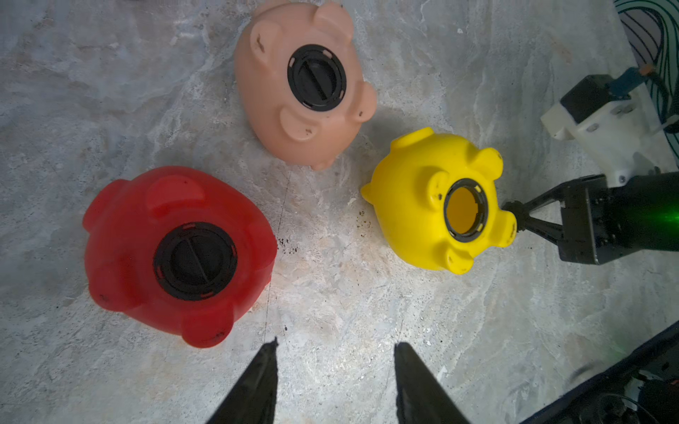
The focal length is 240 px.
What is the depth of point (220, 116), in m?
0.249
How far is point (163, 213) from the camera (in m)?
0.135
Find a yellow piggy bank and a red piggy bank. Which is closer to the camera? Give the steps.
Yellow piggy bank: at (437, 201), depth ~ 17.0 cm
Red piggy bank: at (176, 253), depth ~ 14.1 cm
Depths: 14.1 < 17.0
Closer: red piggy bank
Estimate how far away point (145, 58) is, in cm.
24.2
